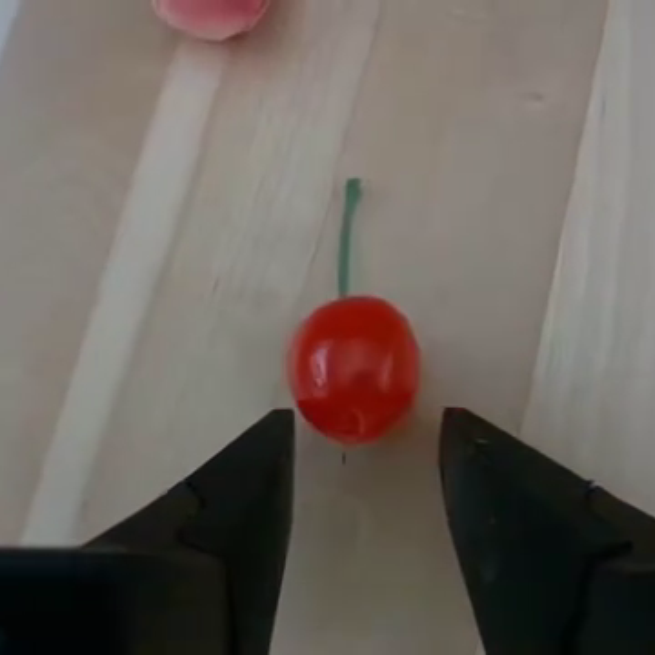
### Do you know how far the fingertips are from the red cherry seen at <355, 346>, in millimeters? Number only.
21

